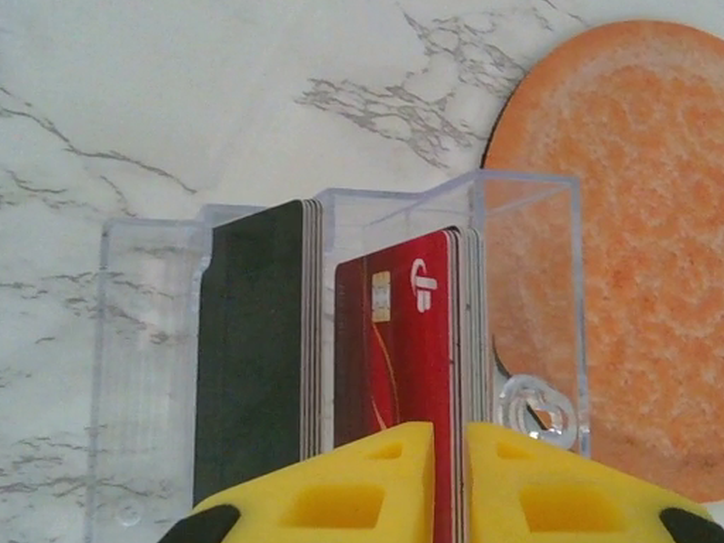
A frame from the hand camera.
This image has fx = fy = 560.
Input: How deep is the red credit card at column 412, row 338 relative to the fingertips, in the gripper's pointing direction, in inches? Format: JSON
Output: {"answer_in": 0.6}
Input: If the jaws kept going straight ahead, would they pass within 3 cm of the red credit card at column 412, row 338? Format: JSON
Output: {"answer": true}
